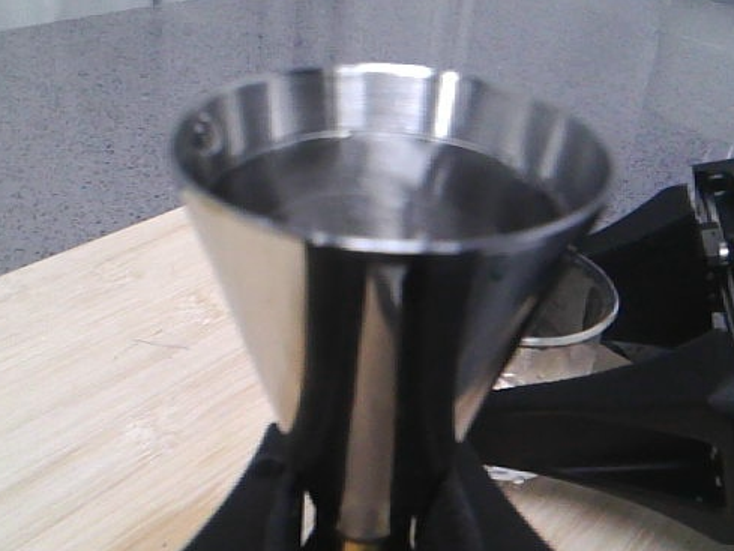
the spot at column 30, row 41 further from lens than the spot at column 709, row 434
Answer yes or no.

yes

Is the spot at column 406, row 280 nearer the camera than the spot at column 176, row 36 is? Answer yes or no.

yes

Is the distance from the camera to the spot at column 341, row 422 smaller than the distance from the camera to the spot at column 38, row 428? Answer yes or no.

yes

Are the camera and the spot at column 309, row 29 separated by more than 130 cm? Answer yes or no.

no

